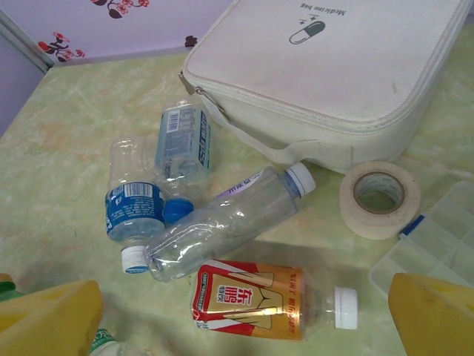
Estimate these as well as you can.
Question: Direction check: does moving the tape roll to the amber bottle mean going left or right in the image?
Answer: Left

Question: With fingers that open to 0.08 metres, is the amber bottle too wide for the gripper to close around it?
Answer: Nope

Question: quick one: does the amber bottle move right or left to get to the white zip case at column 333, row 81?
Answer: Right

